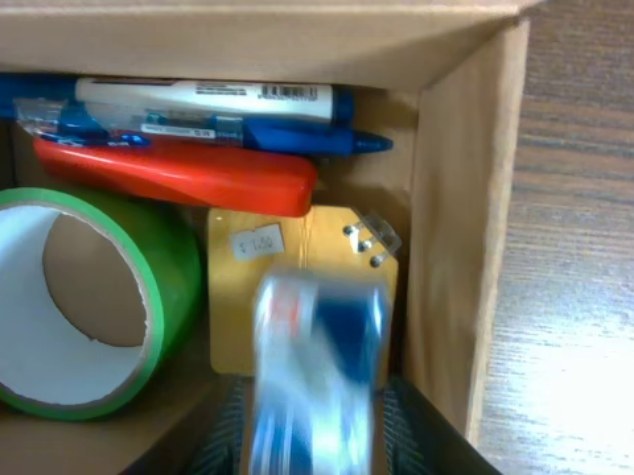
- the spot at <217, 46> compared to the spot at <57, 111>, nearer: The spot at <217, 46>.
- depth to the spot at <575, 78>: 17.1 centimeters.
- the spot at <149, 151> camera depth: 15.5 centimeters.
- measured depth of the spot at <322, 253>: 18.0 centimeters.
